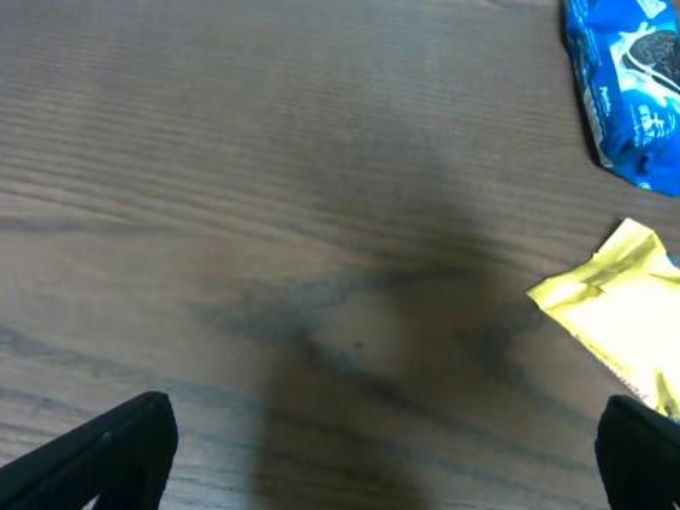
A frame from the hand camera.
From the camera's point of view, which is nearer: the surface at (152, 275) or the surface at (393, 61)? the surface at (152, 275)
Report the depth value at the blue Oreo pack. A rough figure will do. 20 centimetres
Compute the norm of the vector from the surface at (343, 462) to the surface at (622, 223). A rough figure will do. 17 centimetres
